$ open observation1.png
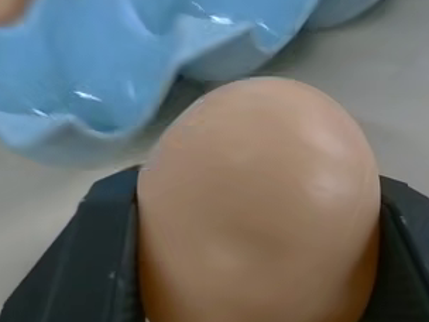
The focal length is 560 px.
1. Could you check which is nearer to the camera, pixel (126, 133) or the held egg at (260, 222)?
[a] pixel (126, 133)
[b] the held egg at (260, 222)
[b]
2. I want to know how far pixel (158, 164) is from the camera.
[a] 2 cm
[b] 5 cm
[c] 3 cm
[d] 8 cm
[d]
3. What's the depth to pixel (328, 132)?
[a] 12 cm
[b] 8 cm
[b]
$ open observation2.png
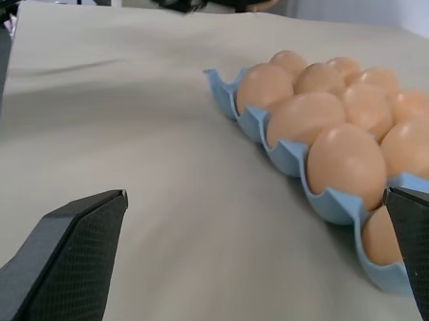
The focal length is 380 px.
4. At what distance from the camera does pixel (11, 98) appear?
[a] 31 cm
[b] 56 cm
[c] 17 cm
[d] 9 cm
[a]
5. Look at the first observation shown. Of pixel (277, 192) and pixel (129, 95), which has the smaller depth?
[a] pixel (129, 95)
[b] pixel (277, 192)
[b]
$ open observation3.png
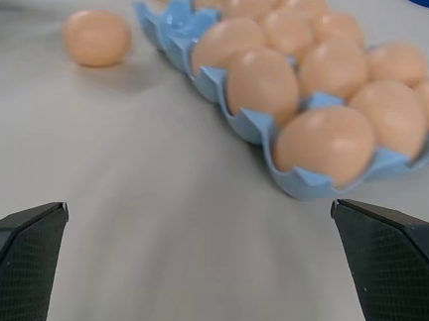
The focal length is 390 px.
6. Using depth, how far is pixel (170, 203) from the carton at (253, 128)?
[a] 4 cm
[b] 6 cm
[b]
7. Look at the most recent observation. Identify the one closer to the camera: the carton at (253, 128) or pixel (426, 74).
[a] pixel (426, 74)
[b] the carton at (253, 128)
[b]
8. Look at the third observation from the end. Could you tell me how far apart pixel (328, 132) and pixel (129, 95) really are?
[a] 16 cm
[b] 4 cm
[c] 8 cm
[c]
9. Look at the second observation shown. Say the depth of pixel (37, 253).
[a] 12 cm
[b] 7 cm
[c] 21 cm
[b]
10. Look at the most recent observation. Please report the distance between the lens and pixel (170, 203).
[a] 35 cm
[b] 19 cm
[b]
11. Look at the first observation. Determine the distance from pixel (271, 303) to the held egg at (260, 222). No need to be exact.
1 cm.
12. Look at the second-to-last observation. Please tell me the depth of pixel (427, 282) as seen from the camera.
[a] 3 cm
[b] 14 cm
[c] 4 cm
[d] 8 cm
[d]
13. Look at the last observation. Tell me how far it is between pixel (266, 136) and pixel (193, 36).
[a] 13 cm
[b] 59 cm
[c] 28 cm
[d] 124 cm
[a]
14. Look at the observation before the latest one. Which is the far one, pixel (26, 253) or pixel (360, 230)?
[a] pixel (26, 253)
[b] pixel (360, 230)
[b]
